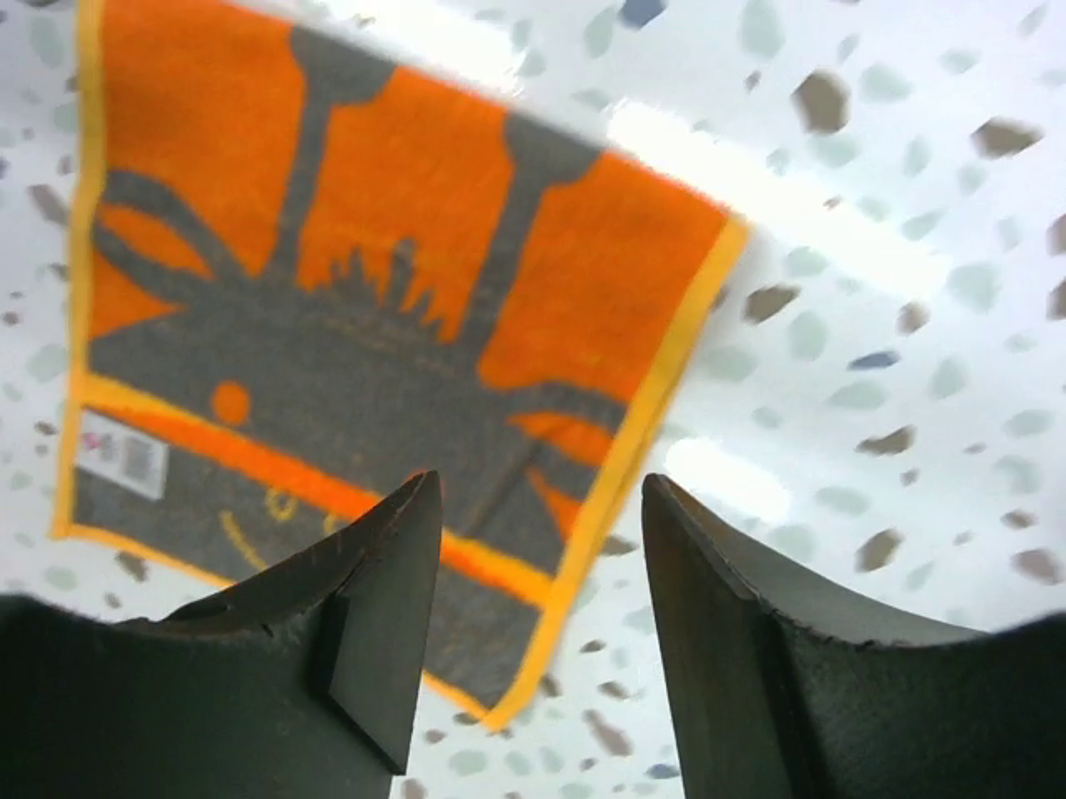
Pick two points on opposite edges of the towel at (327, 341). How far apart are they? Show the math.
True span ≈ 26.5 cm
Opposite edges: (72, 229), (631, 475)
Span in the image = √((631 - 72)² + (475 - 229)²) = 611 px
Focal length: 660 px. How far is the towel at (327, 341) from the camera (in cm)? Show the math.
Depth = focal length × true span / span in the image = 660 × 26.5 / 611 = 28.6 cm
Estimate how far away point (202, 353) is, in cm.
28.7
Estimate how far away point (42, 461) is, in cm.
32.2
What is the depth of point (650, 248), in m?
0.240
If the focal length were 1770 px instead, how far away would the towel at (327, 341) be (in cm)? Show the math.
Depth = focal length × true span / span in the image = 1770 × 26.5 / 611 = 76.8 cm
